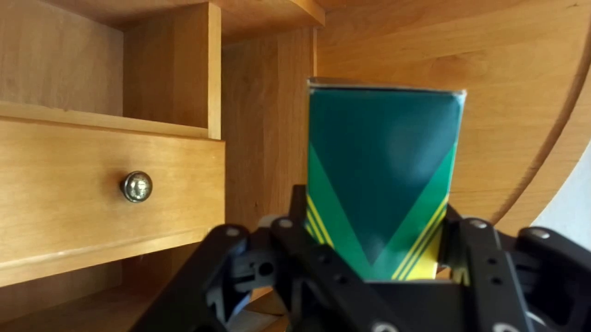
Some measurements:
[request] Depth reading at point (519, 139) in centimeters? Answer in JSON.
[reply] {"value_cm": 29.9}
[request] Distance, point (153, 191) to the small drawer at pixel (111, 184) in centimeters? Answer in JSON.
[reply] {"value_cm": 3.3}
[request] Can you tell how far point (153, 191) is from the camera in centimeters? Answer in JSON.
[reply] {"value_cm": 25.4}
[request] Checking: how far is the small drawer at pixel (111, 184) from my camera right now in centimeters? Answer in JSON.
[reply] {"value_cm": 22.6}
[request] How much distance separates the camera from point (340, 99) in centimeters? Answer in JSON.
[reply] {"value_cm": 11.9}
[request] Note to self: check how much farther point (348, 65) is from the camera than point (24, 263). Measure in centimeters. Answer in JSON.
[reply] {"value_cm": 18.9}
